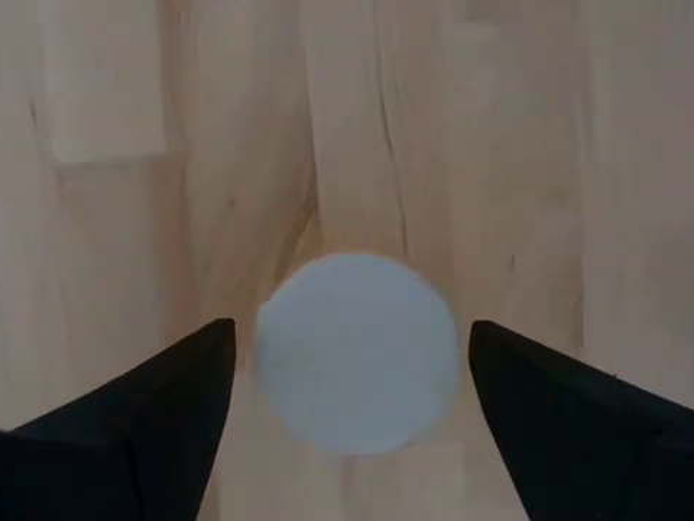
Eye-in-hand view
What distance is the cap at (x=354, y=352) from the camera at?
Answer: 10.5 cm
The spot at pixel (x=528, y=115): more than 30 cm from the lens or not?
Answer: no
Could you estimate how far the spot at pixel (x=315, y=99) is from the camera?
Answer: 16.5 cm
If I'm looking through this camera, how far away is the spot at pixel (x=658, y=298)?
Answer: 17.7 cm
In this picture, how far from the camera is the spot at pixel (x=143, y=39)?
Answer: 16.0 cm
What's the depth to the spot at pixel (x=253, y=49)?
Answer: 16.2 cm
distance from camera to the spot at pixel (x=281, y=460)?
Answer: 17.3 cm
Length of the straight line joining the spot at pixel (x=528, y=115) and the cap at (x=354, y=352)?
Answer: 11.5 cm
